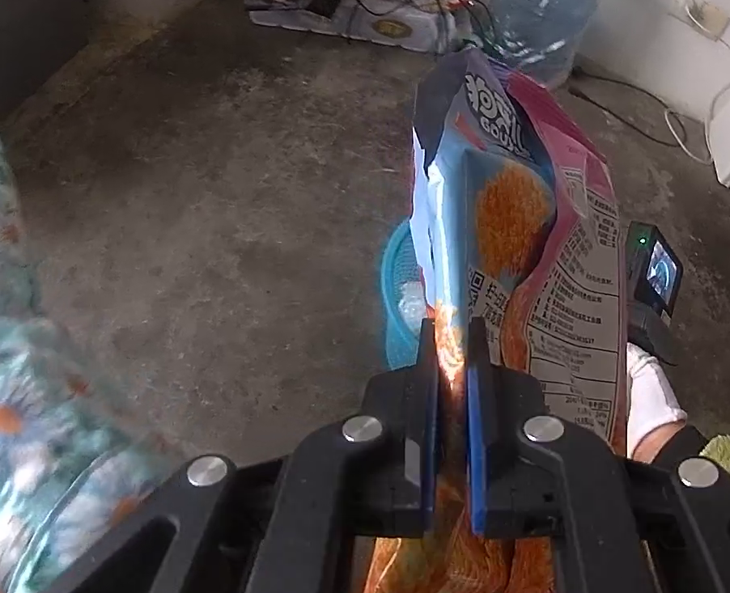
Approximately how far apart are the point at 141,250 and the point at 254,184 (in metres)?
0.23

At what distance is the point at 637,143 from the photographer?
1051 millimetres

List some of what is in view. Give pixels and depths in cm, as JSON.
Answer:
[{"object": "orange-and-pink snack bag", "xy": [517, 216], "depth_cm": 12.9}, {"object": "blue basket", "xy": [400, 281], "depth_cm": 55.9}]

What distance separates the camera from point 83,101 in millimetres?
873

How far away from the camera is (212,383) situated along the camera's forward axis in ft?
2.22

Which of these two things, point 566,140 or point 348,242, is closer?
point 566,140

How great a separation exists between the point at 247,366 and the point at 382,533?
0.65 metres

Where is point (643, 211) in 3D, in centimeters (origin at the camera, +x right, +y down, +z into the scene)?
(59.9, -17.1, 94.1)

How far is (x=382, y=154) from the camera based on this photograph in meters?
0.91

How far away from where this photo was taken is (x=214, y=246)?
2.541ft

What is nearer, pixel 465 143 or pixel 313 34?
pixel 465 143

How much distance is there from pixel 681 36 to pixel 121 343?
1.50m

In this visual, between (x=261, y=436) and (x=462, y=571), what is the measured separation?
59.7cm

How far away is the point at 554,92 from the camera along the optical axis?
1092 millimetres

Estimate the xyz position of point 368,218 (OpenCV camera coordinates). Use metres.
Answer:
(0.006, -0.133, 0.839)

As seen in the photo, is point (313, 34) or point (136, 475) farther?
point (313, 34)

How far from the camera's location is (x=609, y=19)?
108.3cm

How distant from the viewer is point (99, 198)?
78.1 cm
